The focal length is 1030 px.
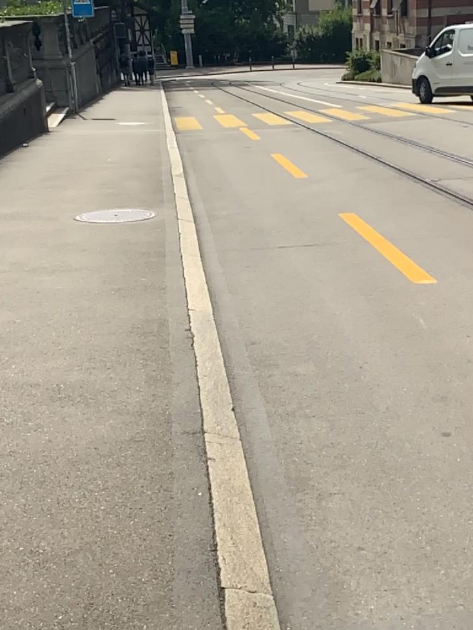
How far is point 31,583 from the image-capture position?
114 inches

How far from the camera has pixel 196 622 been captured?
2644 mm

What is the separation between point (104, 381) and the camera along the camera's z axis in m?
4.61

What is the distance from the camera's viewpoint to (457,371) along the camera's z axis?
14.9 ft

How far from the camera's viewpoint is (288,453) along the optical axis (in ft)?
12.6

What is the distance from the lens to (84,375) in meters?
4.68

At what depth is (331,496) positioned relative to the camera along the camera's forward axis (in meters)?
3.49

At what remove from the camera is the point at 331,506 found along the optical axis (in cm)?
342

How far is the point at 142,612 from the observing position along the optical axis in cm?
270
